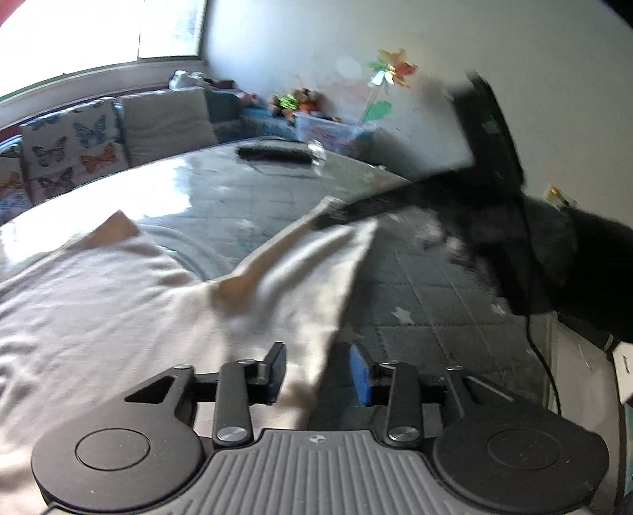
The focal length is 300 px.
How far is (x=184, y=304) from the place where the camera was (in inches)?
8.60

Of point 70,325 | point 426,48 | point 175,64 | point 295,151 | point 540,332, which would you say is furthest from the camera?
point 175,64

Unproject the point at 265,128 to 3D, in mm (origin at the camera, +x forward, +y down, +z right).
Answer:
(1792, -1025, -367)

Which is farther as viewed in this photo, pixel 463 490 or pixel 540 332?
pixel 540 332

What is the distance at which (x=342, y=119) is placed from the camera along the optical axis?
1675 millimetres

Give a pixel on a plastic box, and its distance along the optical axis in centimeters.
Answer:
(336, 133), 147.3 centimeters

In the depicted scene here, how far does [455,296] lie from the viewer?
0.935ft

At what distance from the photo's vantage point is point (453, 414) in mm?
71

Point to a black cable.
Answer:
[541, 358]

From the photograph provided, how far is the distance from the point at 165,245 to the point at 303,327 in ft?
0.592

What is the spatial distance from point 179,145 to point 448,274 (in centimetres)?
177.2

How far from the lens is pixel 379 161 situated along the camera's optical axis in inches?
63.44

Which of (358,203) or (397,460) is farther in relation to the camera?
(358,203)

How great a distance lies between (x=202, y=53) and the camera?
80.02 inches

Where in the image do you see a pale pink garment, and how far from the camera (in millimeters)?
(99, 301), 204 millimeters

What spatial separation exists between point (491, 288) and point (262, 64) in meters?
2.366

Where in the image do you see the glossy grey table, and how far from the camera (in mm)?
(415, 301), 270 mm

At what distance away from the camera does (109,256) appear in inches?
9.90

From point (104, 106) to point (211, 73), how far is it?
4.600 feet

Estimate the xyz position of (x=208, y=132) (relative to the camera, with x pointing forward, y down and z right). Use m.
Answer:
(1.650, -0.957, -0.724)

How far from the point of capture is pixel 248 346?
19.5 centimetres
